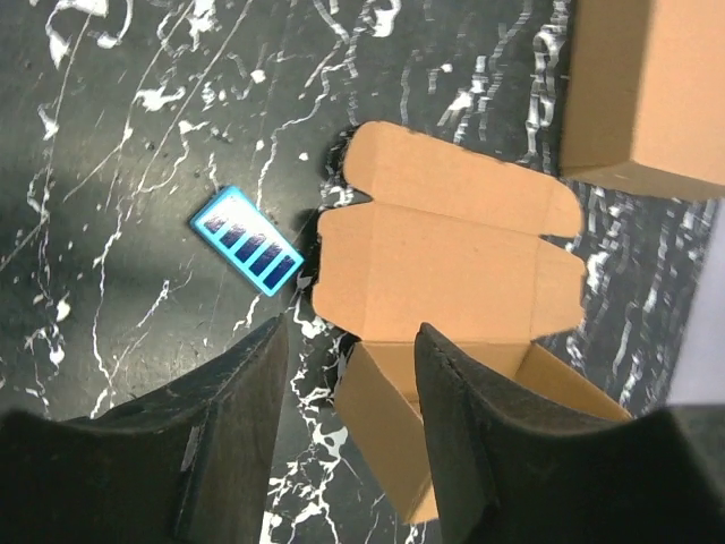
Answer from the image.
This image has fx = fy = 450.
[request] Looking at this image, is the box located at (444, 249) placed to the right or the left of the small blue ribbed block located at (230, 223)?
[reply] right
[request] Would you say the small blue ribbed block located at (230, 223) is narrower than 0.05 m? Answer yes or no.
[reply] yes
